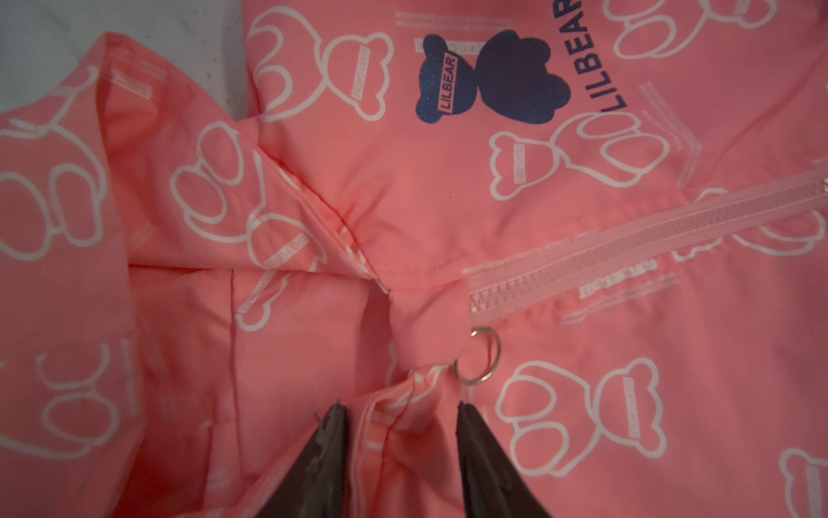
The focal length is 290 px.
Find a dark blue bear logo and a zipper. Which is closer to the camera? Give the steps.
Dark blue bear logo: at (524, 92), depth ≈ 13.4 cm
Zipper: at (507, 285), depth ≈ 11.1 cm
Comparison: 11.1 < 13.4
Closer to the camera: zipper
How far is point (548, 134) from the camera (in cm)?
12.6
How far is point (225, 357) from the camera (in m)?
0.112
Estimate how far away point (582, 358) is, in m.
0.110
